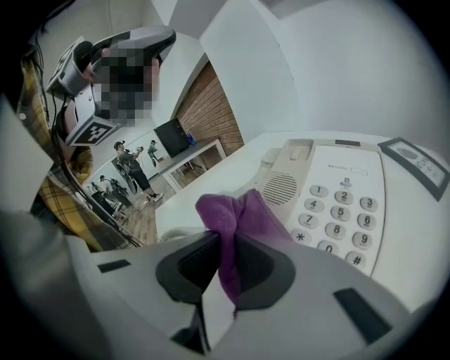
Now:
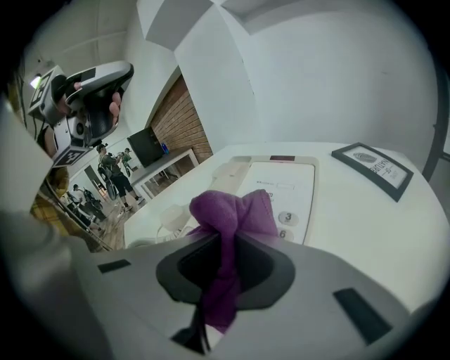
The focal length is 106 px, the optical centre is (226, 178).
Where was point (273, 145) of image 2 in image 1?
[316, 133]
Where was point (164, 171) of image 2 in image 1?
[189, 162]
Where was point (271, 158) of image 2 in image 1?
[336, 142]
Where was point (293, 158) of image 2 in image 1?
[358, 144]
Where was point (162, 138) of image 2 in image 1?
[188, 129]
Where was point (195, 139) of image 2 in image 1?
[223, 129]
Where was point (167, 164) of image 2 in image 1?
[193, 155]
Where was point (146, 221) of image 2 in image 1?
[180, 209]
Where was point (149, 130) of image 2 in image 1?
[175, 121]
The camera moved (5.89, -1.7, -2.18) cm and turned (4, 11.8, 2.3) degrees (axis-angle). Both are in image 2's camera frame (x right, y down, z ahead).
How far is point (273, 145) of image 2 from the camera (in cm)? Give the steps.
Same point in image 1: (316, 133)
Lens distortion: too large to triangulate
Depth by eye ≈ 39.3 cm
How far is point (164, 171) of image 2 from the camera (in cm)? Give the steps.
Same point in image 1: (189, 162)
Lens distortion: too large to triangulate
Depth by eye ≈ 292.8 cm
